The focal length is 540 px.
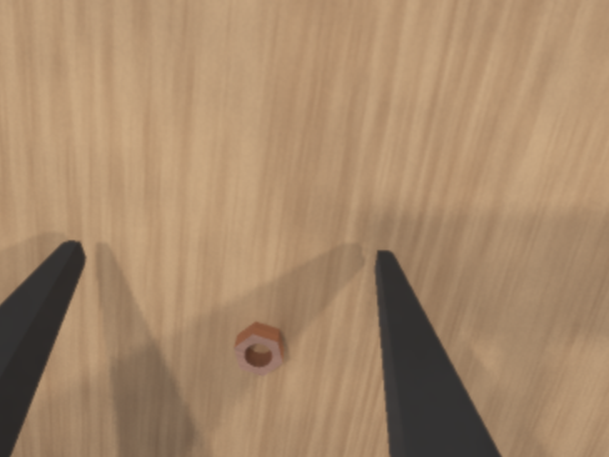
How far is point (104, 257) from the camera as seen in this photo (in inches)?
6.10

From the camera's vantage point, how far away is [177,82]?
13.4 cm

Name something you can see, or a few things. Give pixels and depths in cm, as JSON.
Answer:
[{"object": "nut", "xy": [257, 357], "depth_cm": 16.4}]

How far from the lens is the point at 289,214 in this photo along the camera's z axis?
14.7cm

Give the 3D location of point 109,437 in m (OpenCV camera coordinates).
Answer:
(-0.065, 0.069, 0.183)

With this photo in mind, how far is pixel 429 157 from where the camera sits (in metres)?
0.139

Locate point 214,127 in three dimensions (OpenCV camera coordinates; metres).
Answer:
(-0.023, -0.026, 0.138)

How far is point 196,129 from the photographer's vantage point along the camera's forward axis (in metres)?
0.139

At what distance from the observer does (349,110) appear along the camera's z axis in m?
0.135

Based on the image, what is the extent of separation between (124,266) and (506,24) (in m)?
0.119

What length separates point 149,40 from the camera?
0.130 metres

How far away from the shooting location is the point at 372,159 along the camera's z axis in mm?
140
